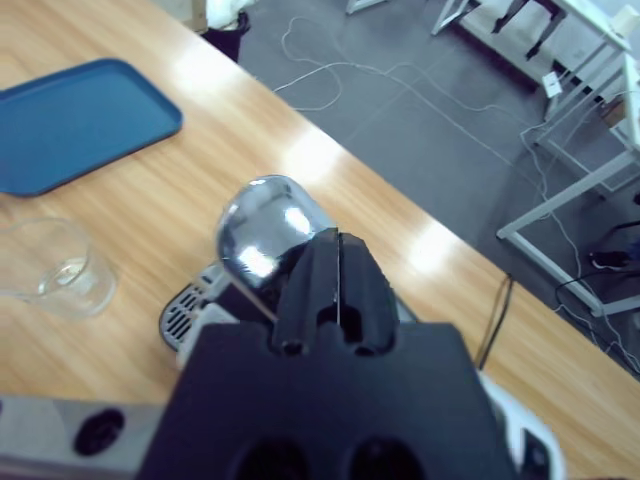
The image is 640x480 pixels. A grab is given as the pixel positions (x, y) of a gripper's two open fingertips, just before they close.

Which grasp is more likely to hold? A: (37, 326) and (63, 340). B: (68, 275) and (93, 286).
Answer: B

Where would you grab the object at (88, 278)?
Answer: [[68, 270], [96, 289]]

